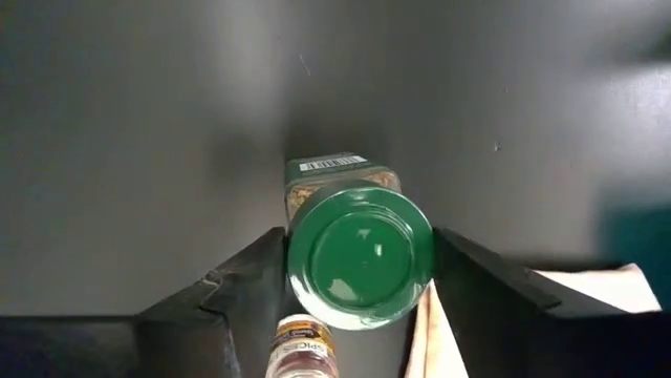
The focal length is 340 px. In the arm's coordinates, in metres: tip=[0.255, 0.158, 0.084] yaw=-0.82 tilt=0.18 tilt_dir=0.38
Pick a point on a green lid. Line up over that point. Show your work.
Green lid: pixel (362, 235)
Spot straight below the gripper: (366, 246)
Error right in the image ≈ -0.003 m
Error up in the image ≈ 0.008 m
Image right, in the arm's axes = (cos(yaw), sin(yaw)) = (cos(-0.82), sin(-0.82)) = (0.682, -0.731)
Image up, in the arm's axes = (-sin(yaw), cos(yaw)) = (0.731, 0.682)
Move = error right × image right + error up × image up = -0.003 × (0.682, -0.731) + 0.008 × (0.731, 0.682) = (0.004, 0.008) m
Target = tip + move = (0.255, 0.158) + (0.004, 0.008) = (0.259, 0.166) m
Length of the move = √(0.004² + 0.008²) = 0.009 m
Lined up to begin with (within 0.02 m)? 0.009 < 0.02, so yes
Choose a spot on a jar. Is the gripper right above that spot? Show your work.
Jar: pixel (301, 351)
Spot straight below the gripper: (366, 246)
Error right in the image ≈ -0.023 m
Error up in the image ≈ -0.082 m
Image right, in the arm's axes = (cos(yaw), sin(yaw)) = (cos(-0.82), sin(-0.82)) = (0.682, -0.731)
Image up, in the arm's axes = (-sin(yaw), cos(yaw)) = (0.731, 0.682)
Move = error right × image right + error up × image up = -0.023 × (0.682, -0.731) + (-0.082) × (0.731, 0.682) = (-0.076, -0.039) m
Target = tip + move = (0.255, 0.158) + (-0.076, -0.039) = (0.179, 0.119) m
Length of the move = √((-0.076)² + (-0.039)²) = 0.085 m
Lined up (within 0.02 m)? 0.085 ≥ 0.02, so no
